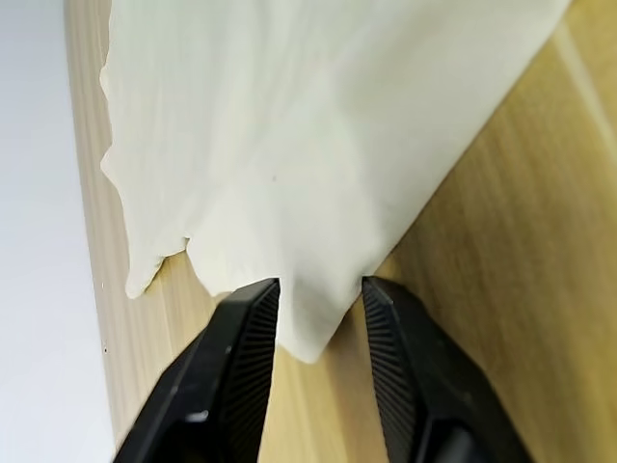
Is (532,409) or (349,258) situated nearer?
(532,409)

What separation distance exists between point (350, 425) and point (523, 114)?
0.115m

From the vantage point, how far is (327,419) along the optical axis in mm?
120

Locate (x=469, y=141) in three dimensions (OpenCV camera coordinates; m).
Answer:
(0.042, -0.029, 0.079)

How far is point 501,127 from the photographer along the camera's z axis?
7.5 centimetres

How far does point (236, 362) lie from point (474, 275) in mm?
64

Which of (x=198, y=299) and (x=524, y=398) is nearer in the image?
(x=524, y=398)

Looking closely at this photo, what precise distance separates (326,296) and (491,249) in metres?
0.057

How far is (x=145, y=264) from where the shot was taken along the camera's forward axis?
287mm

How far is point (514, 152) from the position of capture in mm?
73

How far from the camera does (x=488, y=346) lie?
78 mm

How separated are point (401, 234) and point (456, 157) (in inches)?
1.02

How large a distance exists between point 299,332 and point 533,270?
87 mm

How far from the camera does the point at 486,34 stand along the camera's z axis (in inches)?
2.96

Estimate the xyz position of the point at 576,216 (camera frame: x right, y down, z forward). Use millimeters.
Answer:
(60, -8, 66)

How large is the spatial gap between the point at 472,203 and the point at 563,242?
0.070 ft

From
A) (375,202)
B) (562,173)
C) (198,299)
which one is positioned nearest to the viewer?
(562,173)

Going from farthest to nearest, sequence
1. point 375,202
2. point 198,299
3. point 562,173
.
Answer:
point 198,299 > point 375,202 > point 562,173

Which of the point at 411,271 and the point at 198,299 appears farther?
the point at 198,299

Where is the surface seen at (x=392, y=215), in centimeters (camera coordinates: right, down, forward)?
(2.5, -1.0, 9.0)

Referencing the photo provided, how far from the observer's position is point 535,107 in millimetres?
71

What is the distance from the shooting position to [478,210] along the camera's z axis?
3.04 inches

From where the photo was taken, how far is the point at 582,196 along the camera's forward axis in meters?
0.066
